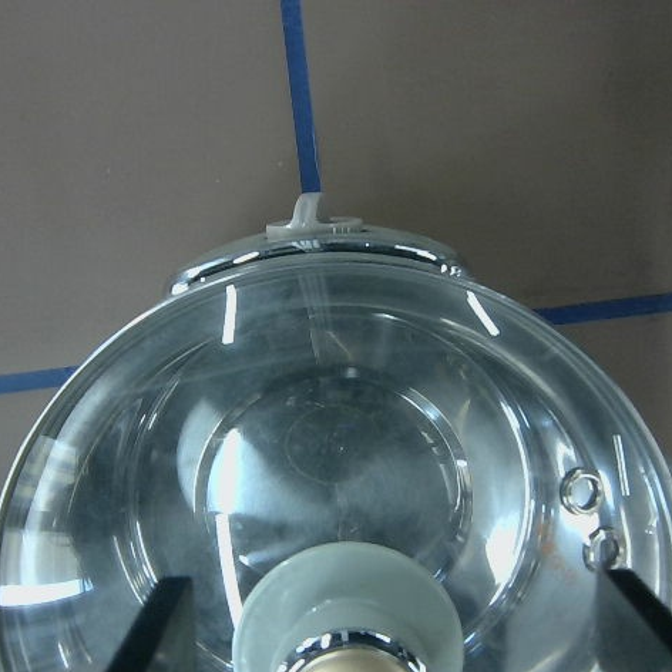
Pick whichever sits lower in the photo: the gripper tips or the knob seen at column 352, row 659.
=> In the photo, the knob seen at column 352, row 659 appears lower than the gripper tips.
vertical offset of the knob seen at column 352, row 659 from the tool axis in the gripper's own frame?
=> The knob seen at column 352, row 659 is 2.3 cm down.
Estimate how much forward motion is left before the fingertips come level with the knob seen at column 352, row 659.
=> The knob seen at column 352, row 659: 0.7 cm.
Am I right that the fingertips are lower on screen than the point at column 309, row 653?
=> No.
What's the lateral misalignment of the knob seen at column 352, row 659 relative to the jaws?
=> About 0.9 cm left, I think.
